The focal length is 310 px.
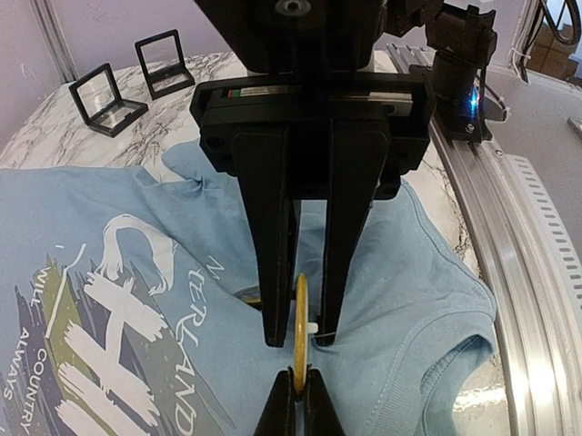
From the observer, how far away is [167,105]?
38.0cm

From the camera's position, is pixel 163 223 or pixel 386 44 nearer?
pixel 163 223

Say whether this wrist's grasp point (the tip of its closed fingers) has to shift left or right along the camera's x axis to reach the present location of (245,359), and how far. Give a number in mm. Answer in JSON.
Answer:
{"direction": "left", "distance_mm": 31}

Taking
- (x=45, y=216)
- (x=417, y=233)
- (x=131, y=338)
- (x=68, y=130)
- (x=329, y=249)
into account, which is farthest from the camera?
(x=68, y=130)

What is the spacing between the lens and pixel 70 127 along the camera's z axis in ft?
1.236

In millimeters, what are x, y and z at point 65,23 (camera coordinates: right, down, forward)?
(-516, -450, 447)

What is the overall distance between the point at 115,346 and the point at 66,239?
0.134 metres

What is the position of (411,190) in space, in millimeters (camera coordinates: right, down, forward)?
(103, -30, 261)

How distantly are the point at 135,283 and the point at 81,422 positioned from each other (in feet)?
0.384

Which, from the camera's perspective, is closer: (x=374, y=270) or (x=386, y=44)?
(x=374, y=270)

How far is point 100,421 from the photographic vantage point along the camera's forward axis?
0.150 meters

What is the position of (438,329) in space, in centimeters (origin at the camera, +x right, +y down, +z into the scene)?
(8.4, 6.2, 16.1)

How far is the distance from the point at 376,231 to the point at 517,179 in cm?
20.9

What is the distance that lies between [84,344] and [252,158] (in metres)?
0.202

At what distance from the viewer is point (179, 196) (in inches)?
10.43

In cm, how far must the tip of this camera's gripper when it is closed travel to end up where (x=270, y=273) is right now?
3.9

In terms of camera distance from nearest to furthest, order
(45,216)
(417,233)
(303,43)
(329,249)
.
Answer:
(303,43)
(329,249)
(417,233)
(45,216)

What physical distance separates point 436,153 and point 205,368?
296 millimetres

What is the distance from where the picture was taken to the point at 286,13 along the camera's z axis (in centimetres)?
5.3

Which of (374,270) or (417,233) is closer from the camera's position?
(374,270)

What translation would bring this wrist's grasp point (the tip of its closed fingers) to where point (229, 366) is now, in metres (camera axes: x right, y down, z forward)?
(-0.041, 0.032, 0.074)

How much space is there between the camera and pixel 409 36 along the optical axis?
0.501 metres

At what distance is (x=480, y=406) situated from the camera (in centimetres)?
15.5

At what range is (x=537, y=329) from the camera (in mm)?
183

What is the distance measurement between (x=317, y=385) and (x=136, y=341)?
163 mm

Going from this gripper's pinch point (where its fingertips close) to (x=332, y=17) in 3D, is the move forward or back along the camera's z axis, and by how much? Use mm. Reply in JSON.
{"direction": "back", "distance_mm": 38}

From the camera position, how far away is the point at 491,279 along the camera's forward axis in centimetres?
21.3
